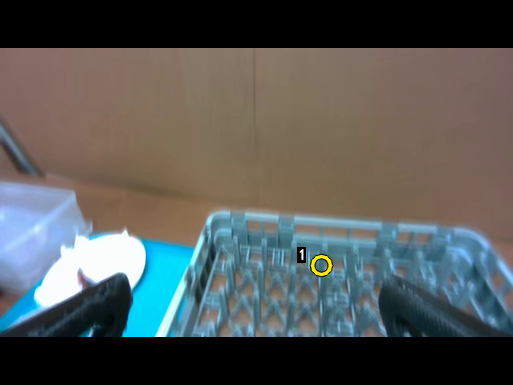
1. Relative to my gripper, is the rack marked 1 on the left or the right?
right
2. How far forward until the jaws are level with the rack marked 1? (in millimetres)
about 321 millimeters
